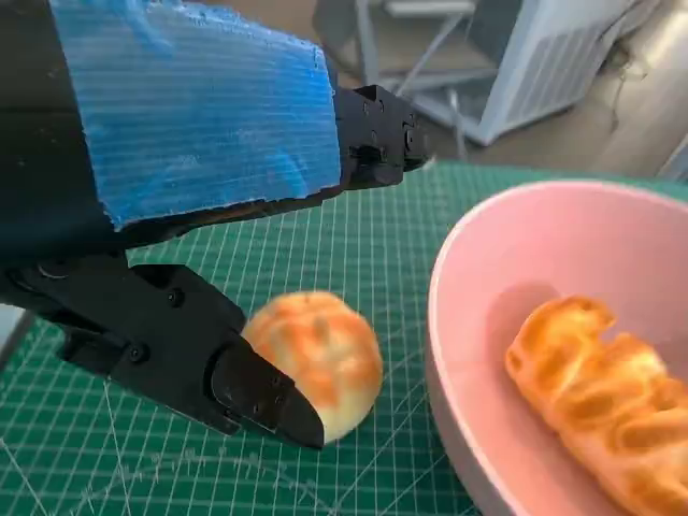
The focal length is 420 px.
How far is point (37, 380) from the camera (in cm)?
22.3
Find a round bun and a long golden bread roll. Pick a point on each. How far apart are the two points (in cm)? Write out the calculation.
Round bun: at (319, 361), depth ≈ 19.4 cm
Long golden bread roll: at (589, 377), depth ≈ 19.5 cm
Offset in the image plane ≈ 12.6 cm
Depth offset = 19.5 − 19.4 = 0.1 cm
Straight-line distance = √(offset in the image plane² + depth offset²) = √(12.6² + 0.1²) = 12.6 cm
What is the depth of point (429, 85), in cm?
111.4
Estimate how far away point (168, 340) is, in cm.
7.9
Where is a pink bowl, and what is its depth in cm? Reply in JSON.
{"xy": [560, 257], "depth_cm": 23.8}
